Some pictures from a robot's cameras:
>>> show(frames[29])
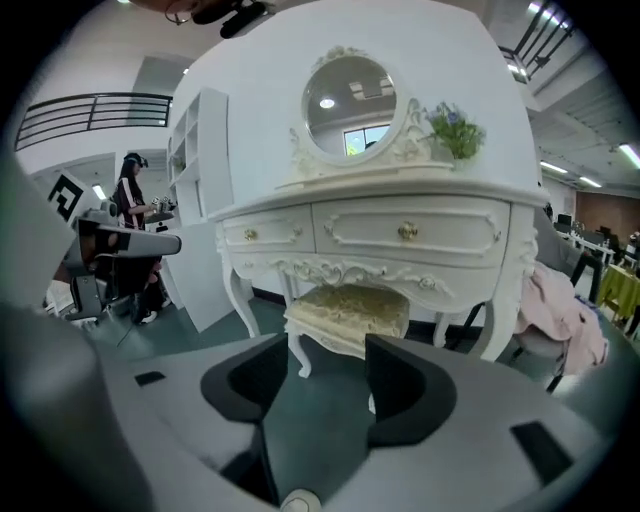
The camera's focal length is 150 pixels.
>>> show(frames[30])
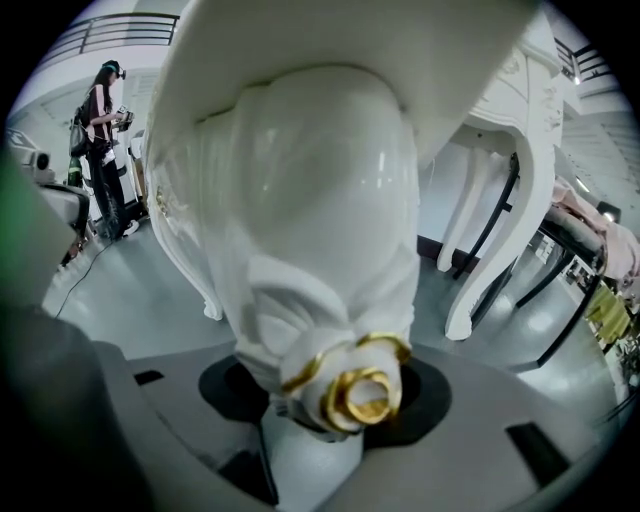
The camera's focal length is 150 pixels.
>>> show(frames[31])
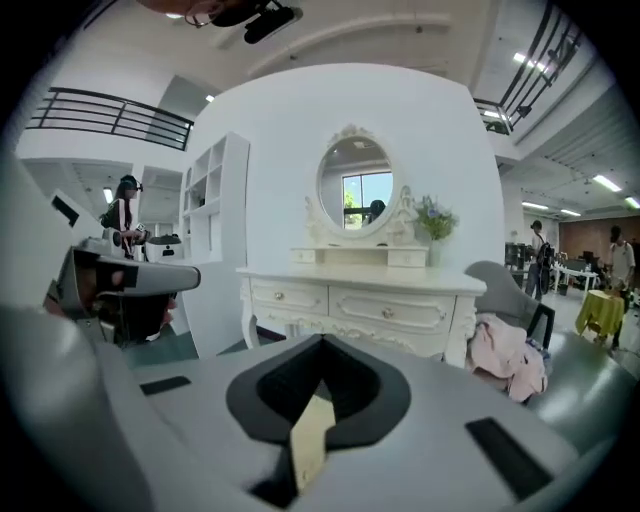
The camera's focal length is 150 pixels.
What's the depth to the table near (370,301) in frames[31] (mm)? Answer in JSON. {"value_mm": 444}
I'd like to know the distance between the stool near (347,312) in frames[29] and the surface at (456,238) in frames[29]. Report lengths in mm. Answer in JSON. {"value_mm": 318}
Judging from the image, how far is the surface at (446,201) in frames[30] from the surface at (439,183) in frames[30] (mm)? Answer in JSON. {"value_mm": 89}
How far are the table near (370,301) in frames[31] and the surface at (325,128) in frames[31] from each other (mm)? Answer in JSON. {"value_mm": 1091}
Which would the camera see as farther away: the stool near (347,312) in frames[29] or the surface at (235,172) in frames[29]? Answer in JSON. {"value": "surface at (235,172) in frames[29]"}
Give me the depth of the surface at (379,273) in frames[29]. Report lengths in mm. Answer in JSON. {"value_mm": 296}
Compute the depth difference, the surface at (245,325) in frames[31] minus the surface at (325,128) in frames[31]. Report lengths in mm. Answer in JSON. {"value_mm": -121}
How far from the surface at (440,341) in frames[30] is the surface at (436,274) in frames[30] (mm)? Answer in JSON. {"value_mm": 336}
